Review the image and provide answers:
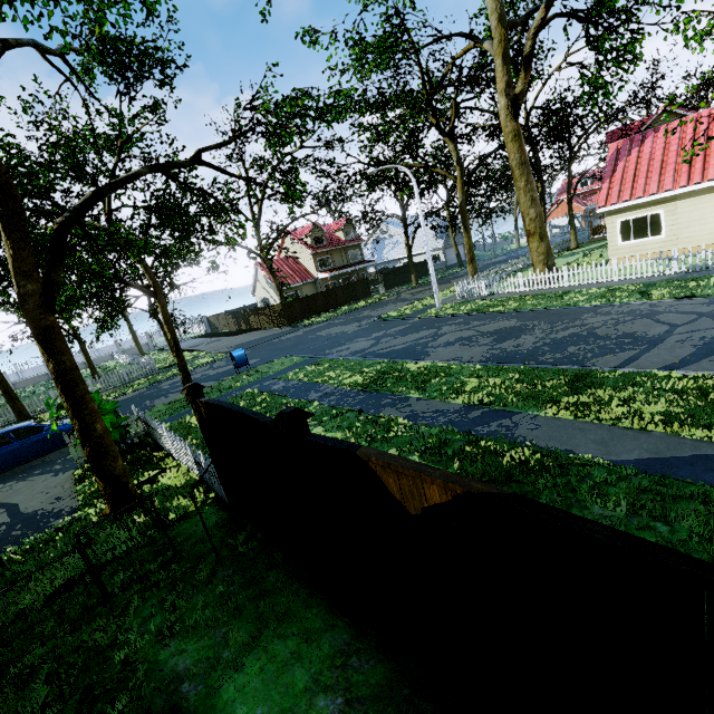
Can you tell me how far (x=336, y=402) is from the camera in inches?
430

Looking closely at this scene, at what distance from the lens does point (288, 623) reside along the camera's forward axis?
4.07m

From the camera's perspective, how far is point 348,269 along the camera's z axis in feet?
138

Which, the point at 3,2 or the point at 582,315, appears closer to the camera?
the point at 3,2

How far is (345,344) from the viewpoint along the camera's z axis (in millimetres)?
19375

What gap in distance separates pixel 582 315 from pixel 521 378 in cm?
635

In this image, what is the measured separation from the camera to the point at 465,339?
566 inches

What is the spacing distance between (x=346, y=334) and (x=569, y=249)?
998 inches

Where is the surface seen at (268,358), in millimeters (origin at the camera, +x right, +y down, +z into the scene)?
(-5190, 98, 20891)

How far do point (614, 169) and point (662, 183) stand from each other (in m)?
3.11

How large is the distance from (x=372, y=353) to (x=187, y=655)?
42.2 feet

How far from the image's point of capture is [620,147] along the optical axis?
20.6 m

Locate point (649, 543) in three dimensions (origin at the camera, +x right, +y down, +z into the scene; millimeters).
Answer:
(1180, 753, 1438)

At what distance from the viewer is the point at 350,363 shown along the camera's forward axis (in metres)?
15.1

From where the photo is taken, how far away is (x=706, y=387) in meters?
6.80

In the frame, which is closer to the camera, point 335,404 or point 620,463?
point 620,463

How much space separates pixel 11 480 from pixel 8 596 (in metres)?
8.34

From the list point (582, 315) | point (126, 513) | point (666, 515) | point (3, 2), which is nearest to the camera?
point (666, 515)

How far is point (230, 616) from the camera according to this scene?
171 inches

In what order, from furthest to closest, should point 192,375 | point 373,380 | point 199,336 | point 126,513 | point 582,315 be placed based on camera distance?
point 199,336 → point 192,375 → point 582,315 → point 373,380 → point 126,513

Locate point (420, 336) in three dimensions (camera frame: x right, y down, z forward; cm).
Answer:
(297, -97, 1681)

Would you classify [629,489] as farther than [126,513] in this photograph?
No

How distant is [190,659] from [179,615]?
30.2 inches
